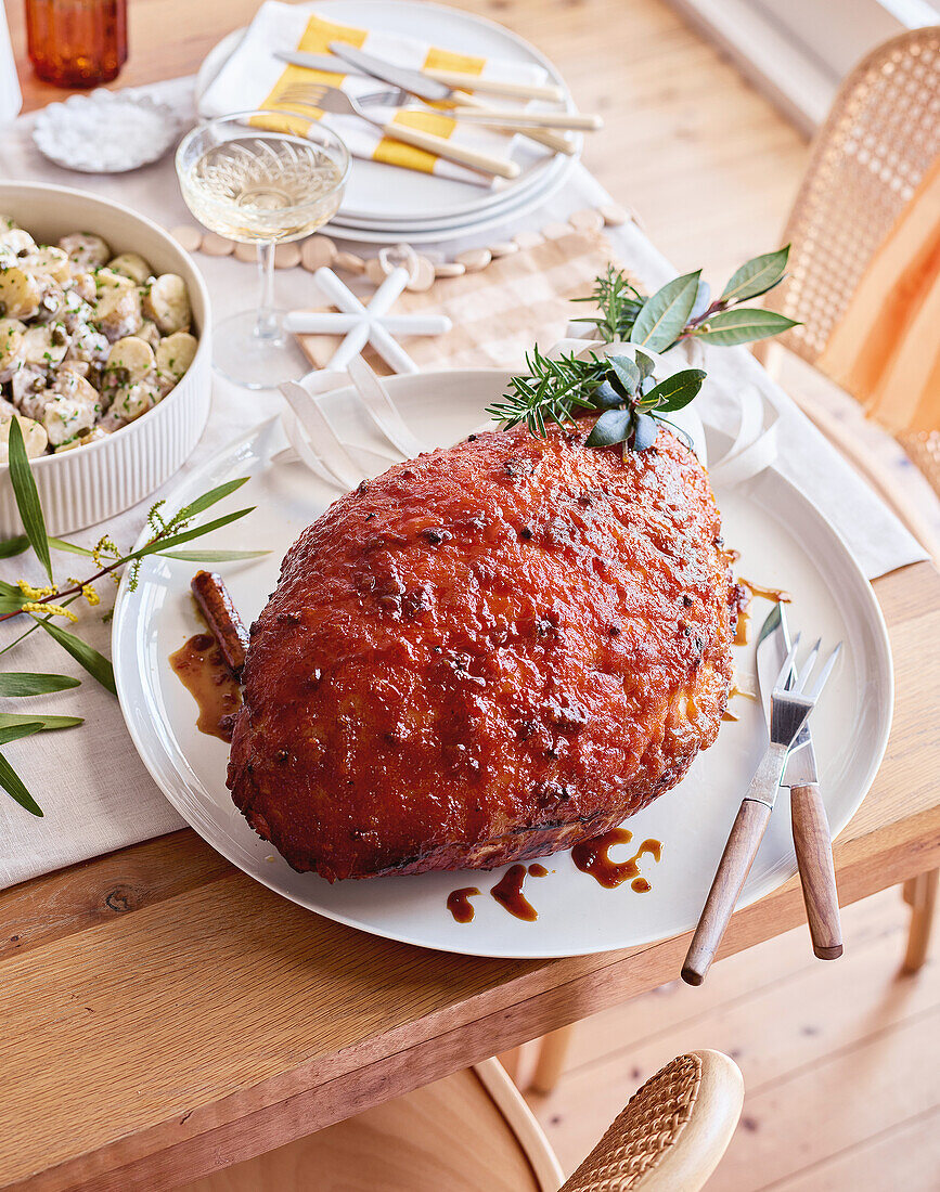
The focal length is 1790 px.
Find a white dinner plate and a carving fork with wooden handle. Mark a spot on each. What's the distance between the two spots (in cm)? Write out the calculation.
White dinner plate: pixel (674, 817), depth: about 88.2 cm
Carving fork with wooden handle: pixel (757, 807), depth: about 86.5 cm
Difference across the image: about 3.8 cm
Depth difference = 88.2 - 86.5 = 1.7 cm
Straight-line distance = sqrt(difference across the image^2 + depth difference^2) = sqrt(3.8^2 + 1.7^2) = 4.2 cm
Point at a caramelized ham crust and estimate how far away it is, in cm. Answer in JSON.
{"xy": [487, 656], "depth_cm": 80.5}
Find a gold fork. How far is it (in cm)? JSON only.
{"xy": [395, 131], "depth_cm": 121.9}
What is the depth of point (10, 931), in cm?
84.6
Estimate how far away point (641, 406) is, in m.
0.902
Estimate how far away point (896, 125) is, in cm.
132.1
